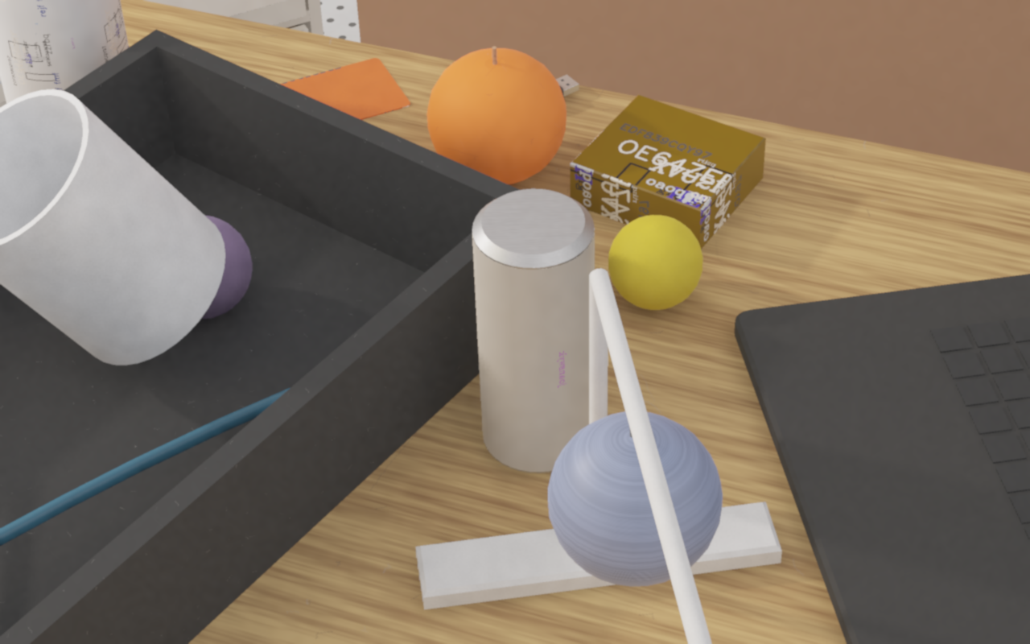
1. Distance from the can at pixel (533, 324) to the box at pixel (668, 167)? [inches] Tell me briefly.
Close to 8.7 in.
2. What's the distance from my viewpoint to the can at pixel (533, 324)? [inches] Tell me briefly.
The can at pixel (533, 324) sits about 34.1 in away.
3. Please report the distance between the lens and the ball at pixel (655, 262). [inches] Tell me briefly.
It's 38.7 in away.
